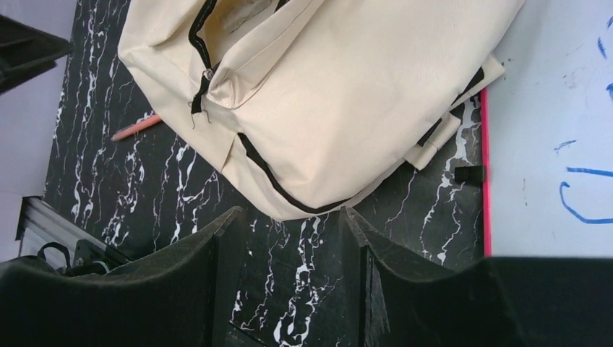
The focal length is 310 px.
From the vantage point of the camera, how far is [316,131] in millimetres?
285

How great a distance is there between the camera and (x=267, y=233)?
0.378 metres

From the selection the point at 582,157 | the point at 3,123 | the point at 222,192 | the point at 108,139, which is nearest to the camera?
the point at 582,157

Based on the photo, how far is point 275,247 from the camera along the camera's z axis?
0.372 meters

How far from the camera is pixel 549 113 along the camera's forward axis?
0.640ft

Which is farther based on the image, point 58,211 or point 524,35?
point 58,211

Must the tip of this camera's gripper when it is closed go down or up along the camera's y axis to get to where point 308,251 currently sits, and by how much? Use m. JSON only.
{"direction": "down", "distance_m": 0.066}

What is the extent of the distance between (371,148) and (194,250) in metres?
0.174

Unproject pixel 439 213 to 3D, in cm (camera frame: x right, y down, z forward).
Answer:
(12.4, 3.5, 29.3)

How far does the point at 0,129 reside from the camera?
22.73 inches

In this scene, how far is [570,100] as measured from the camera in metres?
0.183

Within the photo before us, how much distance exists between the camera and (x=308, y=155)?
0.285 m

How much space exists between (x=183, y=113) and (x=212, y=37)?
0.103 metres

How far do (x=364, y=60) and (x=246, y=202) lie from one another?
22.0 cm

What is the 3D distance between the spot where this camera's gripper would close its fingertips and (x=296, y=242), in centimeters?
21.9

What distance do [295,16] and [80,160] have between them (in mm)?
513

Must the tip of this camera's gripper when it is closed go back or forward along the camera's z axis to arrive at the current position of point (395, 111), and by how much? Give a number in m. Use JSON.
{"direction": "forward", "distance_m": 0.080}

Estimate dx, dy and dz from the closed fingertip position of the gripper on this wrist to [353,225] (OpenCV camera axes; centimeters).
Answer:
(2.4, 0.0, -3.6)

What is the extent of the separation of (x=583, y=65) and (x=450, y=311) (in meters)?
0.208

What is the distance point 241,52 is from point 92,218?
0.456 m

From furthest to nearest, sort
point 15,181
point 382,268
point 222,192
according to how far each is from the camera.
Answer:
point 15,181 → point 222,192 → point 382,268

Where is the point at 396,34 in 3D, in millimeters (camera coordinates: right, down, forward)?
(72, -114, 249)

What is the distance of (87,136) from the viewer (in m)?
0.555

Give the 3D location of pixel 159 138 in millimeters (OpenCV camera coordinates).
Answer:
(-222, -58, 469)

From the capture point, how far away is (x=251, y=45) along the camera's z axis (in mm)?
266

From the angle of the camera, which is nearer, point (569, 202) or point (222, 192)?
point (569, 202)

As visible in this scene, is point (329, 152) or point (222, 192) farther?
point (222, 192)
